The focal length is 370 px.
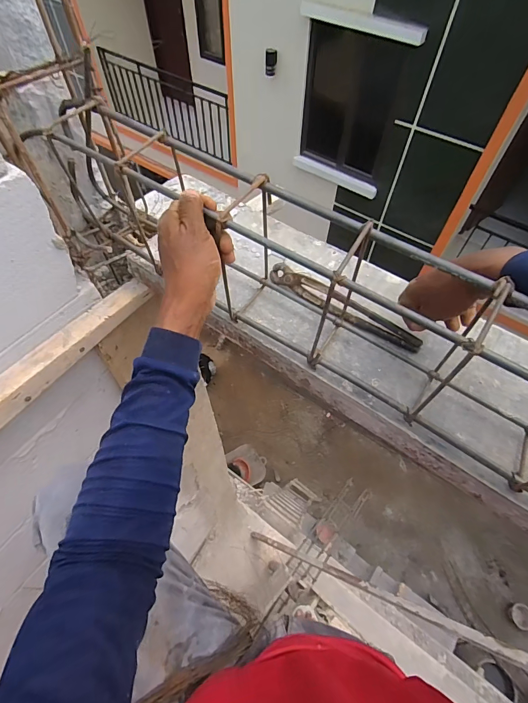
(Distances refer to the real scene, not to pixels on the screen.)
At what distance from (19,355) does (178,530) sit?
164.2cm

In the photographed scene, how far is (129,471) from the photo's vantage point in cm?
32.4

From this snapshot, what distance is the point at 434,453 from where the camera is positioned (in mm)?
444

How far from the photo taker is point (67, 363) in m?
0.589

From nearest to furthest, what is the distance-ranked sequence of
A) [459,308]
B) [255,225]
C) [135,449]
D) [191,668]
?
[135,449] → [459,308] → [191,668] → [255,225]

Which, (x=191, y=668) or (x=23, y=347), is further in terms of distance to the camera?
(x=23, y=347)

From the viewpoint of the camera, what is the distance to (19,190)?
43.2 centimetres

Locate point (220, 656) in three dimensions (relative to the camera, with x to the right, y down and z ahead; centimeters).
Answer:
(-5.8, 40.2, 48.2)

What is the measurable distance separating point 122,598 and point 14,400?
0.388 metres

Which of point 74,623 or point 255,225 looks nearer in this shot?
point 74,623

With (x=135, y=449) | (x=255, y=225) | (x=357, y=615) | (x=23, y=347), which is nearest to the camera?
(x=135, y=449)

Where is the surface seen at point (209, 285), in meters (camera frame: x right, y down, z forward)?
(-0.054, -0.066, 0.361)

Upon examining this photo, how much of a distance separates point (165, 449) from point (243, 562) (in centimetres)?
240.6

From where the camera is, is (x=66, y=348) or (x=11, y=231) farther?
(x=66, y=348)

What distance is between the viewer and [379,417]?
1.532 feet

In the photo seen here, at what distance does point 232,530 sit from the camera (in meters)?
2.460

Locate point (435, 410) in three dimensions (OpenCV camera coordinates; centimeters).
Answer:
(22.5, 7.7, 47.8)

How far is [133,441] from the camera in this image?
326 millimetres

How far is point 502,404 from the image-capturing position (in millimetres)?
478

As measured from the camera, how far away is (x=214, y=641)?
0.484 m

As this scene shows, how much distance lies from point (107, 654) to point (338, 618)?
50.31 inches

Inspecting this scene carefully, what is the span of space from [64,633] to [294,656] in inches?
11.24

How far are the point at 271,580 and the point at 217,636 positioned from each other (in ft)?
6.776
